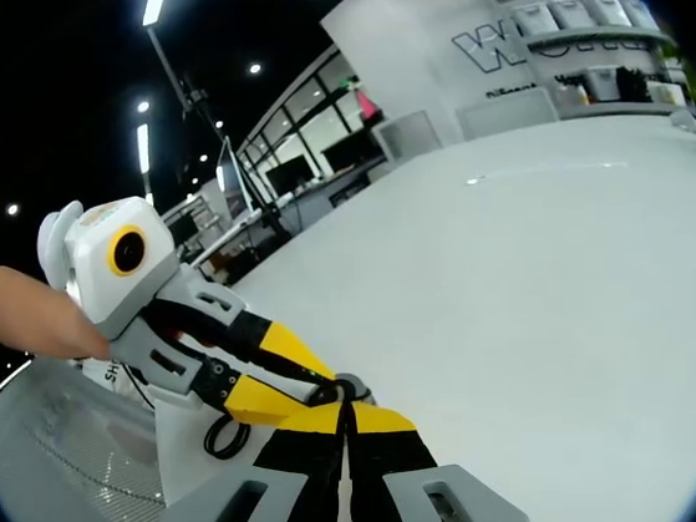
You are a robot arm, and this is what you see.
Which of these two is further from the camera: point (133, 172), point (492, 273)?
Point (133, 172) is farther.
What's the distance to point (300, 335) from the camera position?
Around 24.5 cm.
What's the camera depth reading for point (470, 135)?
Approximately 97.9 cm.
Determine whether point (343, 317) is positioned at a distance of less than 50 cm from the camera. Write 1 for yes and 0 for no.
1
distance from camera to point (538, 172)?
Somewhere near 31.3 cm.
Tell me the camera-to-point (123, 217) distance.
10.1 cm or so.
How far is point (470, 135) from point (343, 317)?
Roughly 110.2 cm.
